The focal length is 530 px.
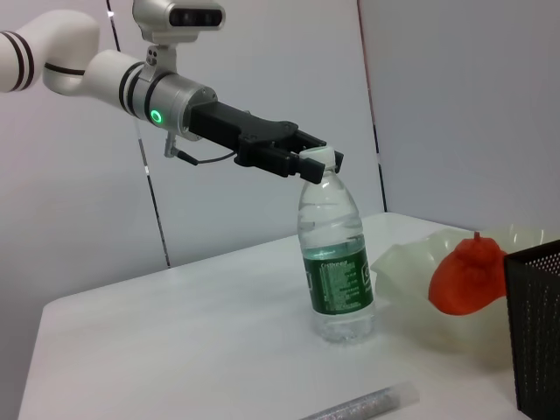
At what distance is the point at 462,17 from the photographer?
2.295 ft

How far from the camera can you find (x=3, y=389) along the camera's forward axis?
818 millimetres

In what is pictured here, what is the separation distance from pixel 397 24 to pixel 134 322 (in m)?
0.586

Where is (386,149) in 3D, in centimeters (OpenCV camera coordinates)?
(17.9, -11.1, 94.4)

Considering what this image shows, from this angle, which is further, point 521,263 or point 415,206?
point 415,206

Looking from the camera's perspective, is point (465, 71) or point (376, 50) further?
point (376, 50)

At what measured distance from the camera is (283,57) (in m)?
0.892

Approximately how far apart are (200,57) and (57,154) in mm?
268

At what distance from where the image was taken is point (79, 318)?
697 millimetres

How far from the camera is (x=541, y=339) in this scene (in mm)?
319

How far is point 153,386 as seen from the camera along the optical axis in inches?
19.00

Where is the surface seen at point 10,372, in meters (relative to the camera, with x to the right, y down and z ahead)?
(-0.421, 0.247, 0.820)

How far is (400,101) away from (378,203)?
0.667 feet

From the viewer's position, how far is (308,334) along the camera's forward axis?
532 millimetres

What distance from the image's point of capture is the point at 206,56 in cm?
85.5

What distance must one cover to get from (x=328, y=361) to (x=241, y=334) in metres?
0.121

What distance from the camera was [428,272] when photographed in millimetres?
562

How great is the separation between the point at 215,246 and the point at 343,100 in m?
0.340

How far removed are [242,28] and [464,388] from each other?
665 millimetres

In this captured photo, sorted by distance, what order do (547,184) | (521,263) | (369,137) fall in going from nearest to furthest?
(521,263) → (547,184) → (369,137)

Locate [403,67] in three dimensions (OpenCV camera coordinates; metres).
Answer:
(0.186, -0.226, 0.840)

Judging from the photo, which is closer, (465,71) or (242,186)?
(465,71)

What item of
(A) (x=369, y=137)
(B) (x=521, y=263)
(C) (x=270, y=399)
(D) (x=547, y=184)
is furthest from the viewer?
(A) (x=369, y=137)
